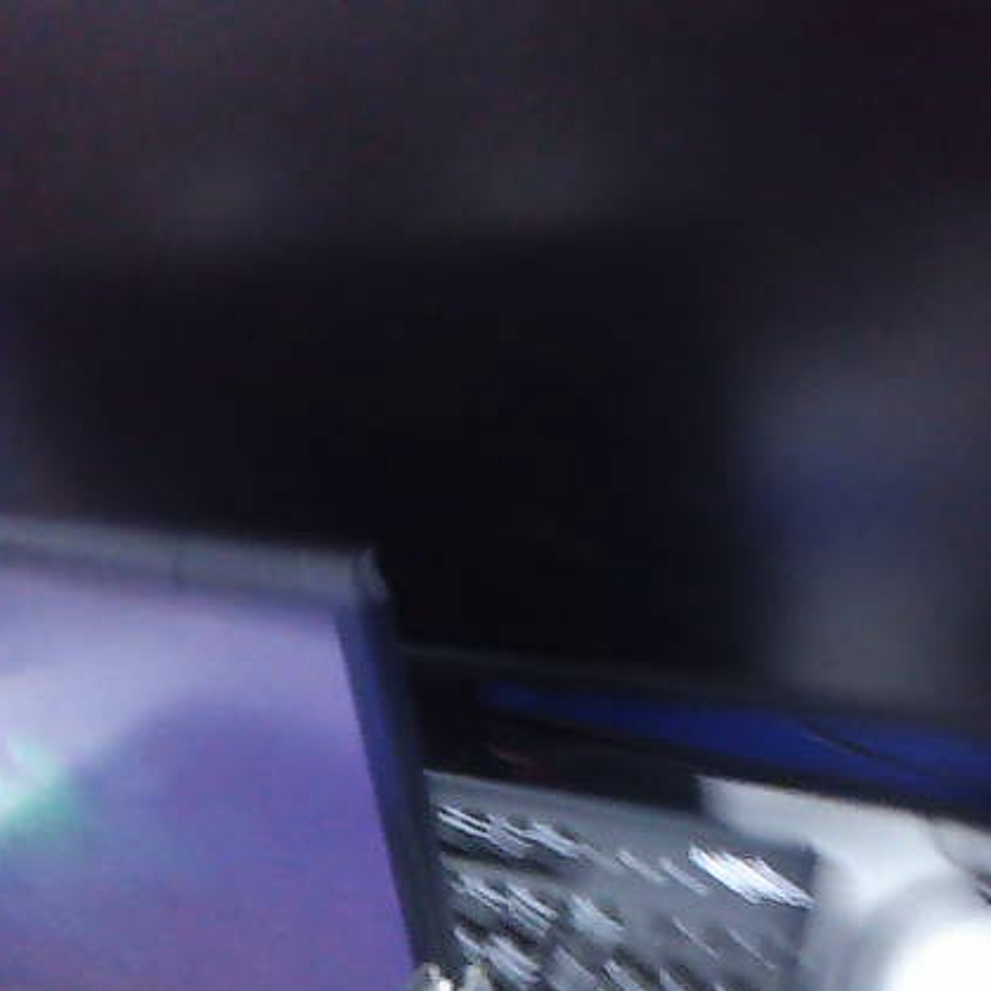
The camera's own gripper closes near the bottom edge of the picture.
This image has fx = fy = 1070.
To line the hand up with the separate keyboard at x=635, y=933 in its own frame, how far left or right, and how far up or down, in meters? Shift 0.035 m to the right and 0.227 m down.
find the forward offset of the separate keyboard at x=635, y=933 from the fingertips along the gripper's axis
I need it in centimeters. About 19.4 cm.
